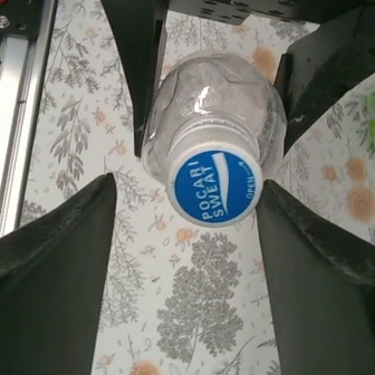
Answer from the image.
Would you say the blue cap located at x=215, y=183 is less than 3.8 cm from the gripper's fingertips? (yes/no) Yes
